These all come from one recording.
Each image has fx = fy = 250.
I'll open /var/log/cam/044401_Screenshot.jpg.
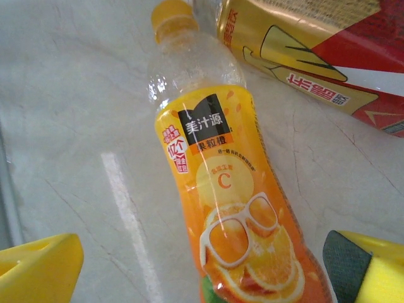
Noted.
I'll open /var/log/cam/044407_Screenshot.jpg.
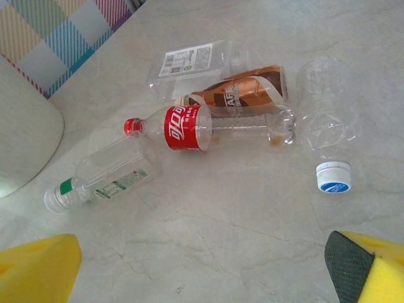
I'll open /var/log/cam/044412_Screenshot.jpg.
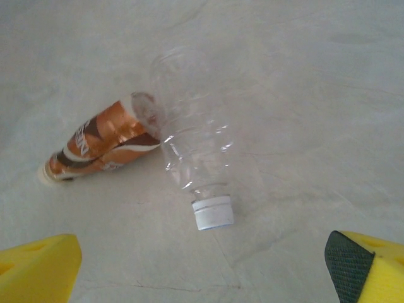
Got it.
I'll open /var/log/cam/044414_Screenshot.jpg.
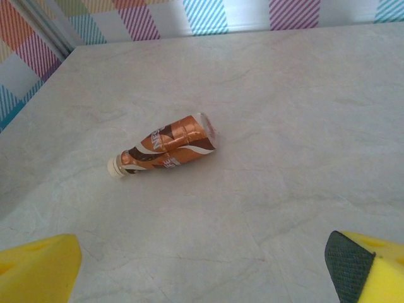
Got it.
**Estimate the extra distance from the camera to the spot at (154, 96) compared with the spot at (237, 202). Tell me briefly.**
Roughly 17 centimeters.

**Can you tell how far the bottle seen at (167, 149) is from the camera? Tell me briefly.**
Maybe 33 centimeters.

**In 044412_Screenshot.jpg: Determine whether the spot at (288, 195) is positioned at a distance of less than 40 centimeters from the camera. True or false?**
True

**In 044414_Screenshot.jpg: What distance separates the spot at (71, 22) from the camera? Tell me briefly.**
Approximately 66 centimeters.

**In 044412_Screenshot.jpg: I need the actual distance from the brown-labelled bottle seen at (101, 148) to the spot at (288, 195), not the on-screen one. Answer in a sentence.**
My estimate is 18 centimeters.

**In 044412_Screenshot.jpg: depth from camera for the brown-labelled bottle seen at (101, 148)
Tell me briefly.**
Looks like 23 centimeters.

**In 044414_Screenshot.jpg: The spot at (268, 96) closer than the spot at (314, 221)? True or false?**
False

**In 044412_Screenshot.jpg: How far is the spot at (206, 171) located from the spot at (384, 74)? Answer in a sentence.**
My estimate is 18 centimeters.

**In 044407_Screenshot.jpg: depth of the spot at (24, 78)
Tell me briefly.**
Roughly 43 centimeters from the viewpoint.

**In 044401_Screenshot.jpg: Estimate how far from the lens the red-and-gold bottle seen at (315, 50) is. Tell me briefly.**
13 centimeters, roughly.

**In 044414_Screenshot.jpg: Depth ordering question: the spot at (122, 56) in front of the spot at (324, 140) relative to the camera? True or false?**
False

